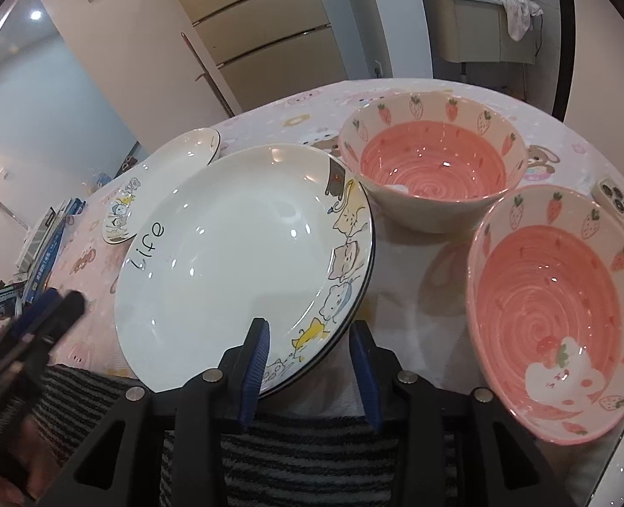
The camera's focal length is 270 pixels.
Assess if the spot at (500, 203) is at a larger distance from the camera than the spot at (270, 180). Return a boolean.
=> false
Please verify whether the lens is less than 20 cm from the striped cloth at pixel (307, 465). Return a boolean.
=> true
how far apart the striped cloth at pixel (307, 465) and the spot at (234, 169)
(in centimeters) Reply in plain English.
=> They're about 22.0 cm apart.
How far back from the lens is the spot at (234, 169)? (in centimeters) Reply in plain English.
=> About 21.6 cm.
